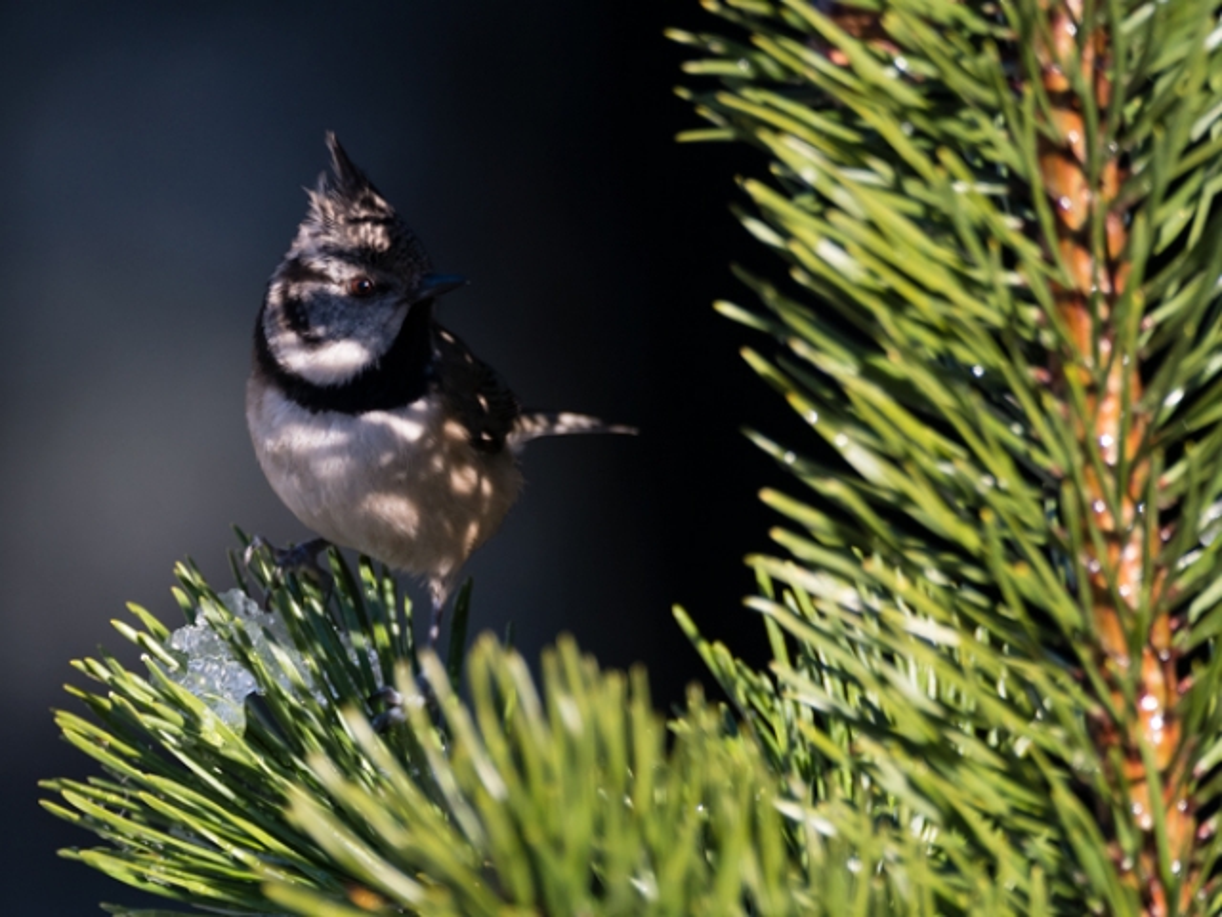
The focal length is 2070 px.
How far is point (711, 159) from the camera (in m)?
0.453
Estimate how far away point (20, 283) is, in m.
0.431
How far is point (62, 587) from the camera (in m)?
0.428
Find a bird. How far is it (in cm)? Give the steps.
Location: (384, 396)
Edges: (327, 132), (438, 637)
Size in the image = sqrt((438 - 327)**2 + (637 - 132)**2) = 517 px
True size ~ 9.3 cm
Distance from the camera = focal length * true size / size in the image = 2070 * 9.3 / 517 = 37.2 cm
